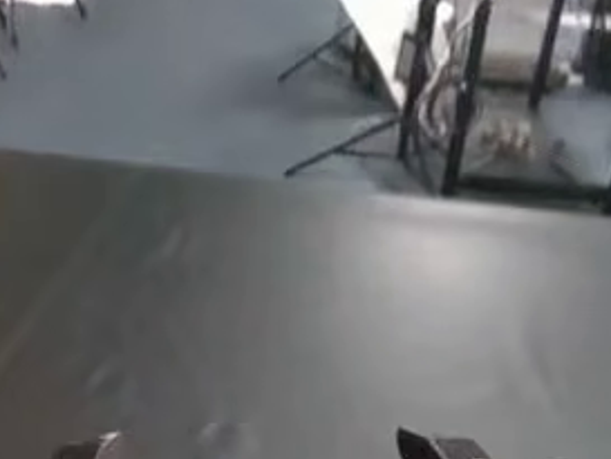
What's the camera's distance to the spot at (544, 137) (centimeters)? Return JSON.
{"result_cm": 287.7}

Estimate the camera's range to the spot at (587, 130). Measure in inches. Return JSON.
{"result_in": 117.5}

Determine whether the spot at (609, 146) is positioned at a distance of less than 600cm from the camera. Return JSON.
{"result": true}

